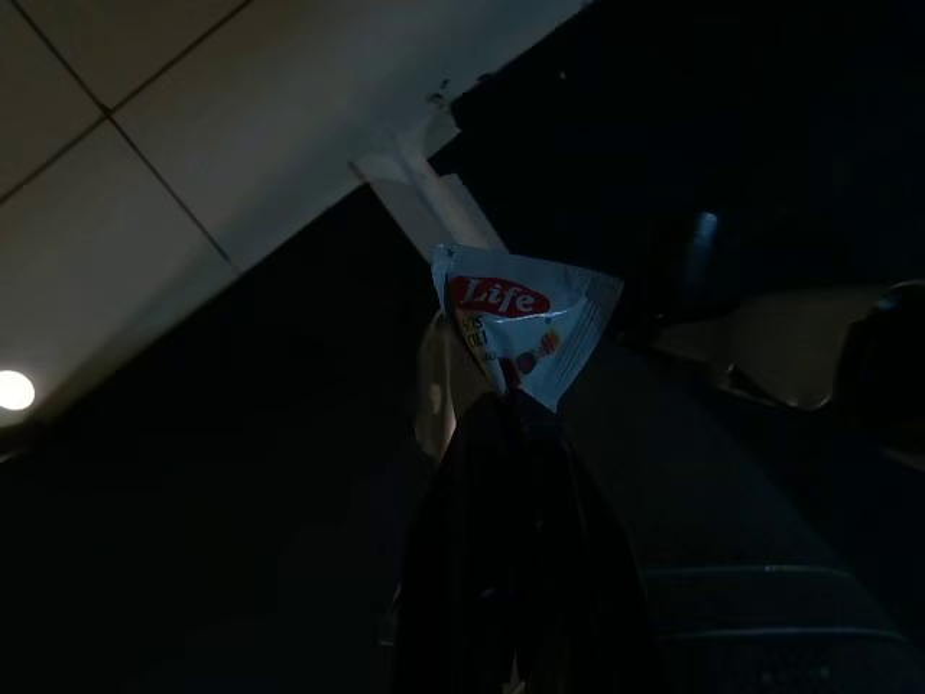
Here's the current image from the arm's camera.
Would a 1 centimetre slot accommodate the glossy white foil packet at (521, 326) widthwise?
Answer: no
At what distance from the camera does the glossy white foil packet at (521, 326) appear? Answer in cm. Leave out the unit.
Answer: 11.8
